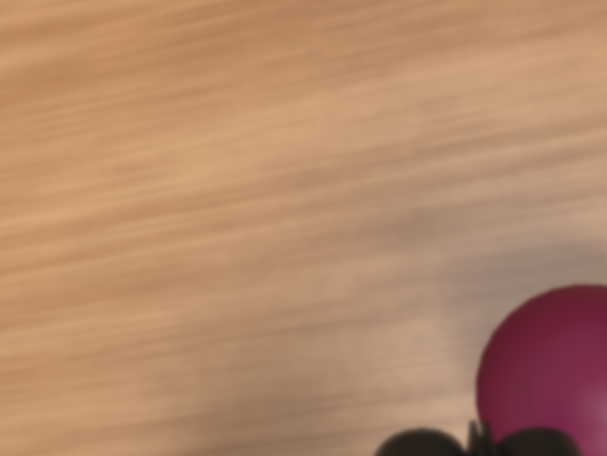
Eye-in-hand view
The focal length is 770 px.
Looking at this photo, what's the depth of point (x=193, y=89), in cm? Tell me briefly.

In camera coordinates, point (x=193, y=89) has a depth of 18.3 cm.

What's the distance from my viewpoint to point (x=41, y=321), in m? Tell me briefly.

Point (x=41, y=321) has a depth from the camera of 0.188 m.

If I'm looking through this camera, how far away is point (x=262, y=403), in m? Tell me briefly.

Measured from the camera, point (x=262, y=403) is 0.176 m away.

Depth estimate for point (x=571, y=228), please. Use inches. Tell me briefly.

In camera coordinates, point (x=571, y=228) has a depth of 6.5 in.

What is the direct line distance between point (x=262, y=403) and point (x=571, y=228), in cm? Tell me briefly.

Point (x=571, y=228) lies at a distance from point (x=262, y=403) of about 7.9 cm.

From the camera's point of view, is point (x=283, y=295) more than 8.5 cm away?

yes

